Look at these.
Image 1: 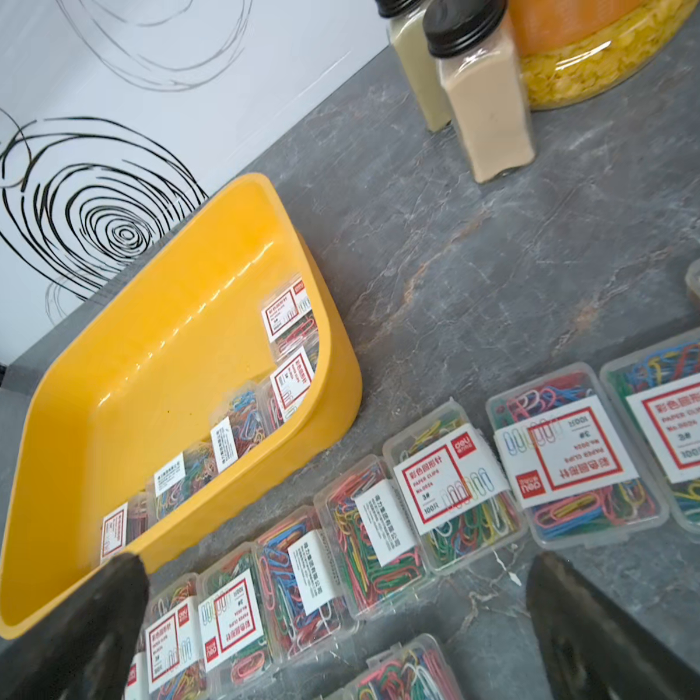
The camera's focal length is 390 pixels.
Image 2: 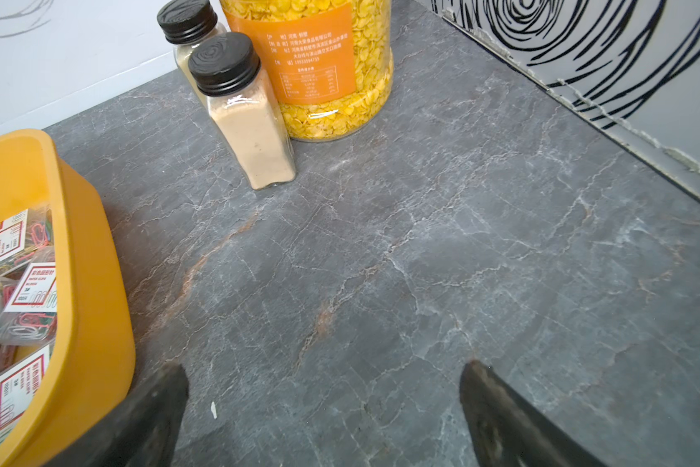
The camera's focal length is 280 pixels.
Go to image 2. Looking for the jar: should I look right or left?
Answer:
left
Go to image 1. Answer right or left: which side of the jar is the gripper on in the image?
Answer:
left
